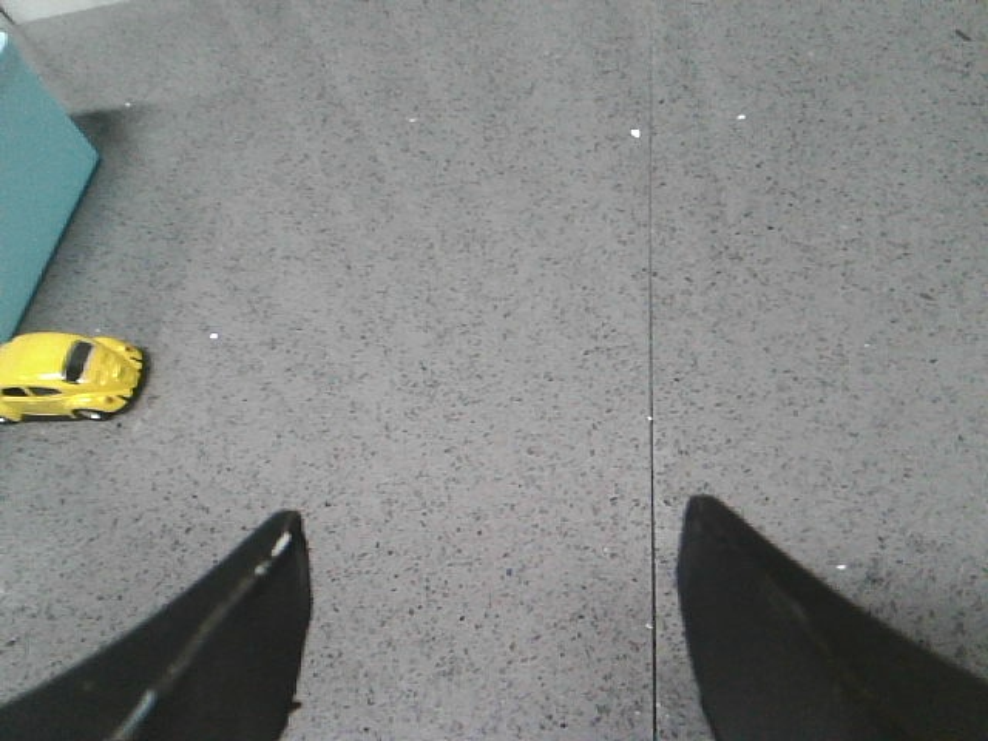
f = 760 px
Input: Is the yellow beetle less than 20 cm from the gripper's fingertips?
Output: No
